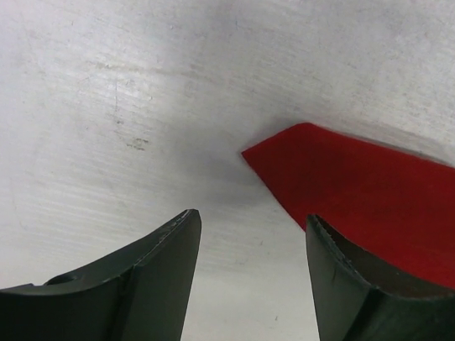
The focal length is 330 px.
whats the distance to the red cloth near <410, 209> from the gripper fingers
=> 8.2 cm
